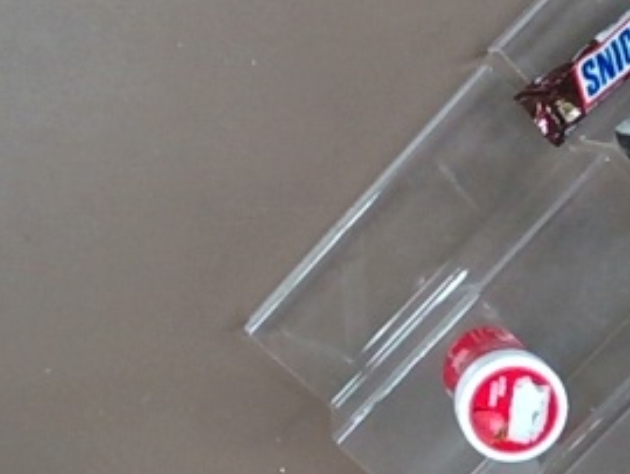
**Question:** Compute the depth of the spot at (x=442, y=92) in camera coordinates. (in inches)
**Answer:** Looks like 23.2 in.

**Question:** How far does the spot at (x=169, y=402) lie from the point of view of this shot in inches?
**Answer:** Somewhere near 24.6 in.

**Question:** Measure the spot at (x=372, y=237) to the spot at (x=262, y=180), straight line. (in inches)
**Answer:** That's roughly 3.1 in.

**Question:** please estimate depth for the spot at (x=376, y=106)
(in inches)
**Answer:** That's 23.4 in.

